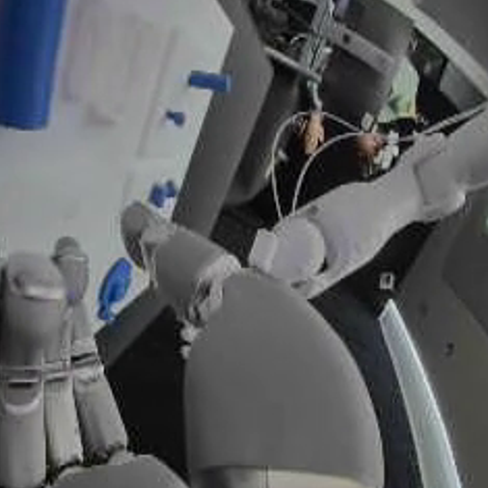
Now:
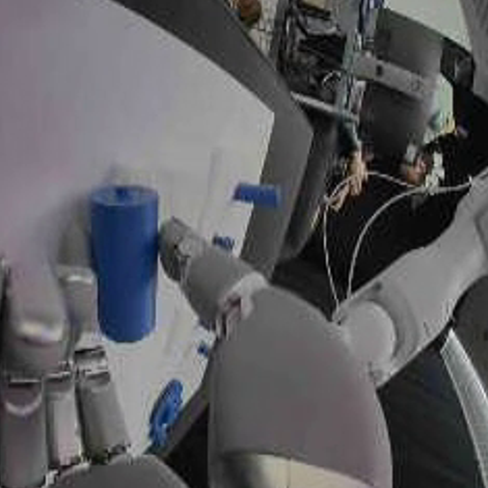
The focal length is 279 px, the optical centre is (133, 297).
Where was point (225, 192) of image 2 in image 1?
[182, 74]
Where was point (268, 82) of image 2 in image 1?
[234, 0]
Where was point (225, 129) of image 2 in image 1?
[186, 16]
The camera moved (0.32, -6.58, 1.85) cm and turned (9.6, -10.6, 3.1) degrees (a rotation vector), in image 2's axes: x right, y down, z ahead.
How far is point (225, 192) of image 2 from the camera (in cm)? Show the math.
Match in image 1: (182, 74)
Lens distortion: too large to triangulate
Estimated depth ~ 24.8 cm
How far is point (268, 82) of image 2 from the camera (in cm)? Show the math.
Match in image 1: (234, 0)
Lens distortion: too large to triangulate
Estimated depth ~ 25.5 cm
